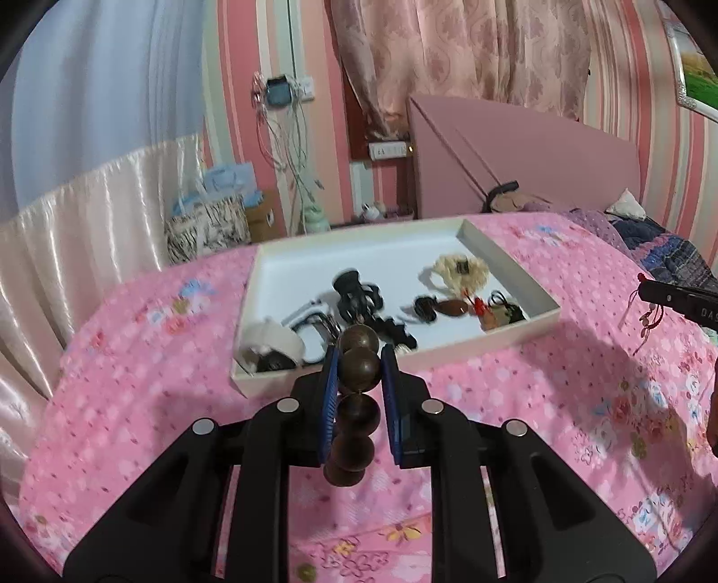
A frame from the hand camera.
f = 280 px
Q: how far away is the pink floral bedspread at [539, 404] from the camera in this shot
A: approx. 189mm
Q: Is the camera closer to pixel [264, 280] than to pixel [385, 176]? (Y/N)
A: Y
Q: Where along the depth axis is pixel [452, 284], counting from the camera?
A: approx. 313mm
Q: Which has the lower depth value, the pink headboard at [516, 153] or pixel [407, 325]?
A: pixel [407, 325]
Q: Range to pixel [168, 329]?
A: approx. 289mm
Q: Quick one: depth of pixel [445, 261]?
A: approx. 336mm
Q: What's the distance to pixel [447, 290] from the camera position?
A: approx. 328mm
